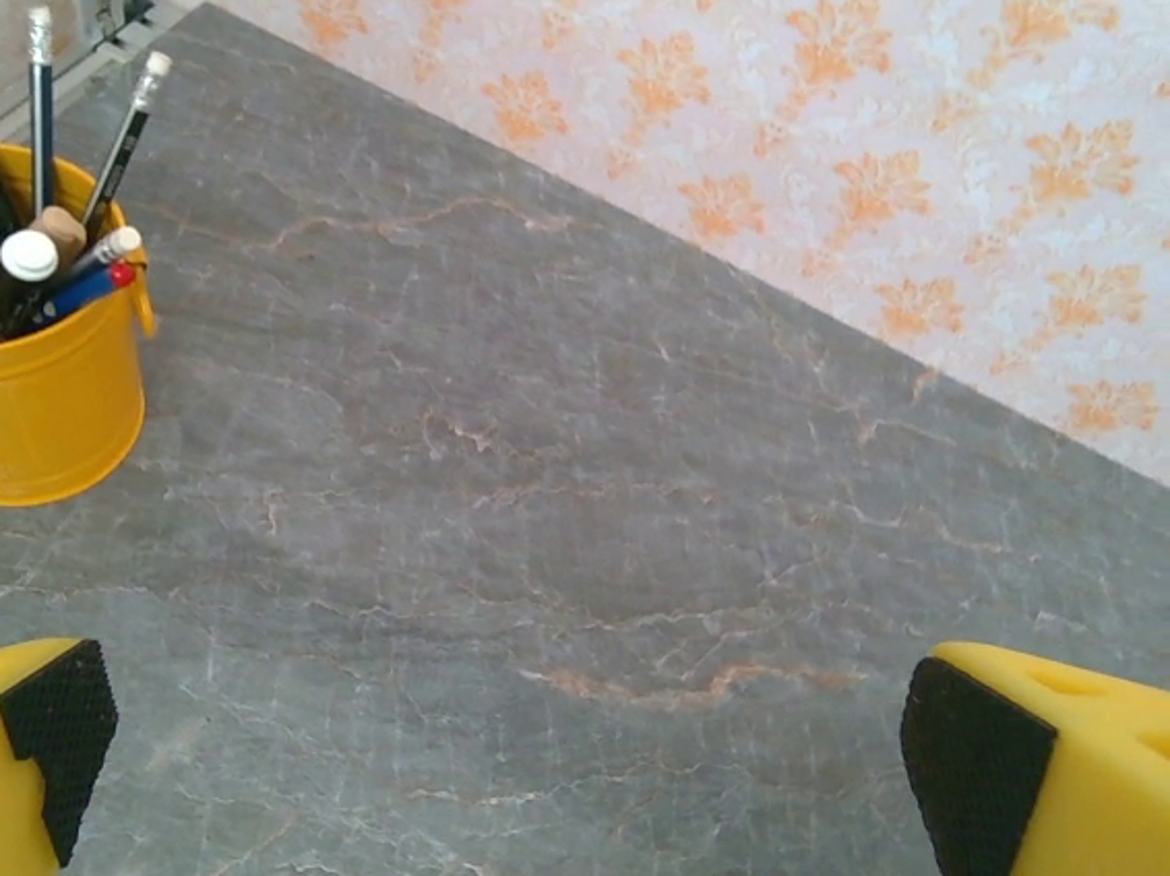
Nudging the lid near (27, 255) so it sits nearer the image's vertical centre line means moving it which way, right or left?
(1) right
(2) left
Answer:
(1) right
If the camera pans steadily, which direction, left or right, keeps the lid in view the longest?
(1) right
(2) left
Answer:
(2) left
